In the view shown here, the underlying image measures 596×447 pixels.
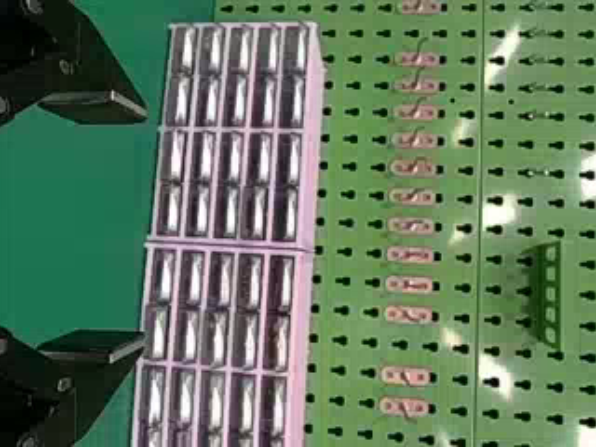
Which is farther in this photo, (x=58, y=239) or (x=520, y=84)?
(x=520, y=84)

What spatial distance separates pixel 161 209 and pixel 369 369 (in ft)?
1.383

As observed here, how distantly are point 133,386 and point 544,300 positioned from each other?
61.3 centimetres

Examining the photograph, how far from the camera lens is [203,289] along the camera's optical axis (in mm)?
555

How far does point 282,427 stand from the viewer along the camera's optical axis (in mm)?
528

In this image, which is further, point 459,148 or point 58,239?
point 459,148

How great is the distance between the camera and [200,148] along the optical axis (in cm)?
58.5

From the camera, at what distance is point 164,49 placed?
60.6cm

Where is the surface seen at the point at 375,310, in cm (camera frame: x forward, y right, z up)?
(68.4, 13.4, -14.9)

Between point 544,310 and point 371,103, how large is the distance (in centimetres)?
43.9

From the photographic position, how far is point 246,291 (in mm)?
554

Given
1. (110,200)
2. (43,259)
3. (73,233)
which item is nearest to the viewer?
(43,259)

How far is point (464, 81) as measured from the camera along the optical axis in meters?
0.681

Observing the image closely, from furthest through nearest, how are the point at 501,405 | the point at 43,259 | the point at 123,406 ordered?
the point at 501,405 > the point at 123,406 > the point at 43,259

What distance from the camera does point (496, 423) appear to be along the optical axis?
61.2 cm

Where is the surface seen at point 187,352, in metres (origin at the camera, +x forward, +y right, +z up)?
(0.551, -0.149, -0.175)

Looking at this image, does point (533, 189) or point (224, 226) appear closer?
point (224, 226)

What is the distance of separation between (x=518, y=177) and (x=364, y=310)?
0.342 metres

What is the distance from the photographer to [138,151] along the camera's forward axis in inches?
21.72

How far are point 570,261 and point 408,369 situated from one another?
0.297 m

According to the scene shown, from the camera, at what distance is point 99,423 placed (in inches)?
19.43

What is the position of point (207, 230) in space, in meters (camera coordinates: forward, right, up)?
(0.570, -0.125, -0.009)

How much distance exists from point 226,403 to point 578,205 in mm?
622
